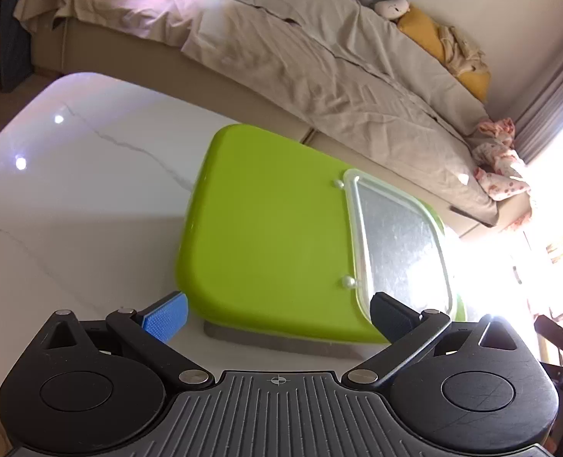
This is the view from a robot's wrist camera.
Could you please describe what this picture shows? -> A black two-fingered gripper is in front of a lime-green, rounded rectangular object with a clear panel at one end, on a white marble-patterned table beside a beige fabric-covered sofa.
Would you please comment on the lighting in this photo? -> Bright light comes in from the right and washes out that edge, while the rest is clearly visible.
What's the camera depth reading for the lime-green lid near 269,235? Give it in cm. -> Seen from the camera, the lime-green lid near 269,235 lies at a depth of 25.1cm.
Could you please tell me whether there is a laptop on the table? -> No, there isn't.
